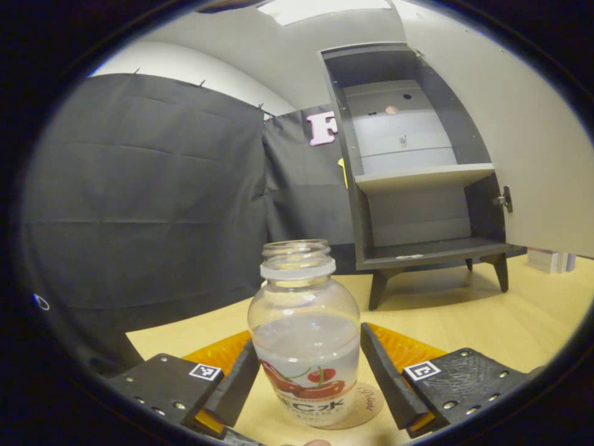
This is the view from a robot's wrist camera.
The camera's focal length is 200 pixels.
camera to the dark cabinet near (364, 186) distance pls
~46.0 cm

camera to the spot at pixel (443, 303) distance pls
~35.3 cm

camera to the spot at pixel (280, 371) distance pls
~8.5 cm

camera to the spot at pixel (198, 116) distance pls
~101.4 cm

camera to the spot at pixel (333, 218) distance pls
~109.4 cm

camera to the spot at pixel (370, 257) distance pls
~46.6 cm

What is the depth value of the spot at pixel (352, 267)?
~99.9 cm

